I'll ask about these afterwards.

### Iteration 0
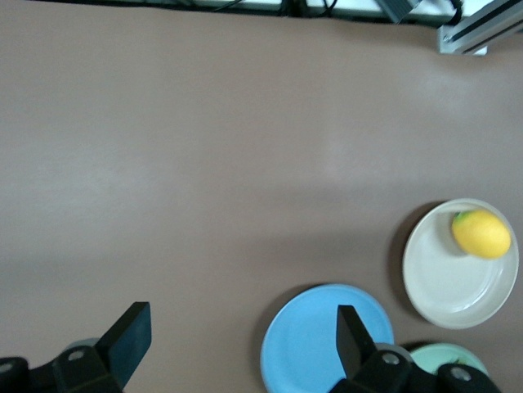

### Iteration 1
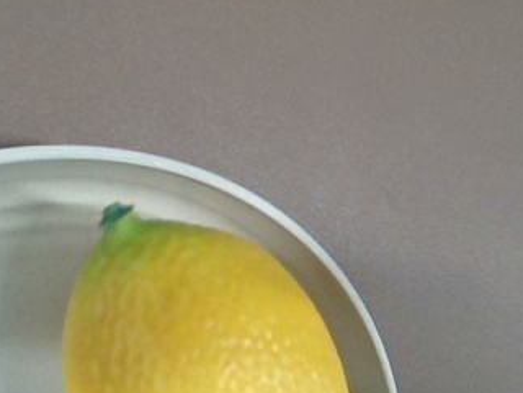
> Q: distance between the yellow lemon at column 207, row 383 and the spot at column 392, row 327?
114 mm.
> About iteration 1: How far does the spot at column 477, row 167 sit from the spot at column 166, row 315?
151 mm.
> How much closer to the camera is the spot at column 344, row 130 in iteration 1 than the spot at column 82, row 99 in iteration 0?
209 mm.
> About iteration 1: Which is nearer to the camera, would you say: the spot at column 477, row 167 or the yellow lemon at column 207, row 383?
The yellow lemon at column 207, row 383.
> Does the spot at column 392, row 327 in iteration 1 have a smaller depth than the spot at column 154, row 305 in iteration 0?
Yes.
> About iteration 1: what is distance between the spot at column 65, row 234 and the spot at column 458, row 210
141 mm.
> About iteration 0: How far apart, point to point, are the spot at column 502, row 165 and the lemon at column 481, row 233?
153 mm.
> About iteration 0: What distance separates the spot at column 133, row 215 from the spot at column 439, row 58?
519 mm.
